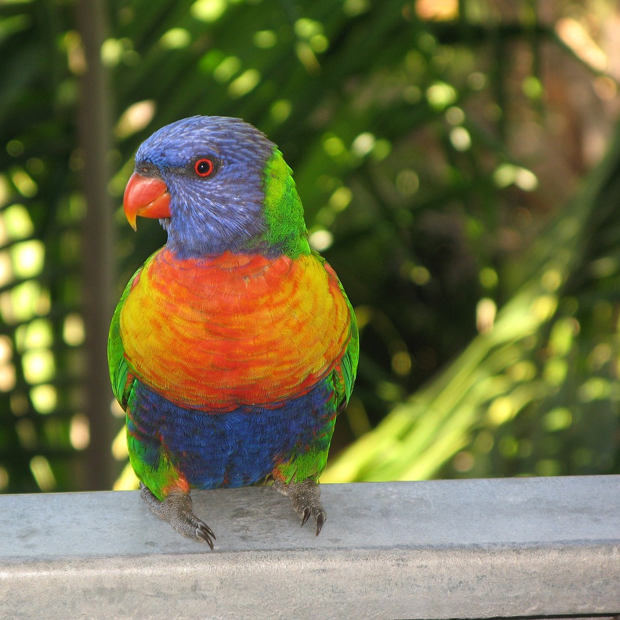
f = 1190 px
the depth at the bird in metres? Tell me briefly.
Close to 0.430 meters.
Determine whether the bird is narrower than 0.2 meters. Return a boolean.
true
